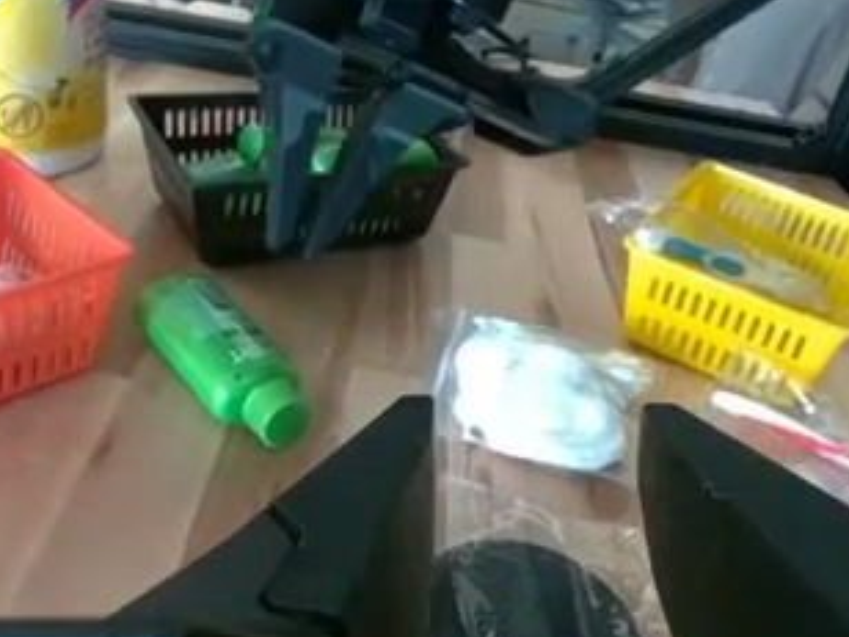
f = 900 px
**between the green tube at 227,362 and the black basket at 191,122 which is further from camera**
The black basket.

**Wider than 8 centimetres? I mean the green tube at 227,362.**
No.

